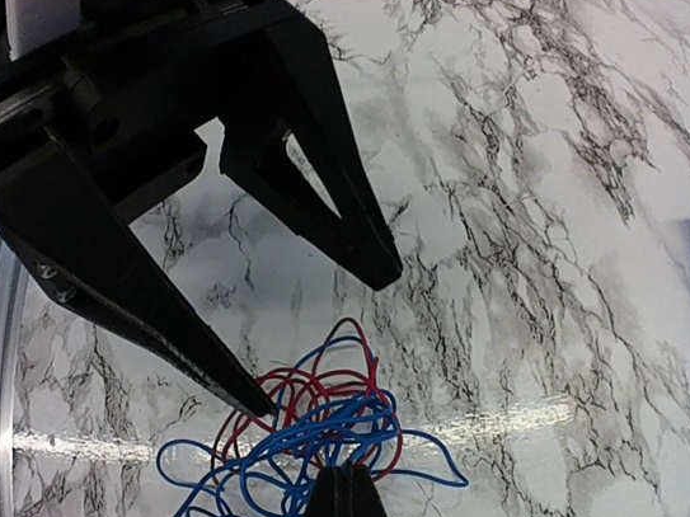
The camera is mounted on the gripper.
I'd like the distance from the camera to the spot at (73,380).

About 21.2 centimetres.

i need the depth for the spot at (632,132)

About 24.9 centimetres.

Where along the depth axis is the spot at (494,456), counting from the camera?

About 18.1 centimetres.

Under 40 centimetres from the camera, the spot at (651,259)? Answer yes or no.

Yes.

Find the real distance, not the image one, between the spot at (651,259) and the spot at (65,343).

About 34.7 centimetres.

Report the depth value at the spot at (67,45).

About 8.2 centimetres.

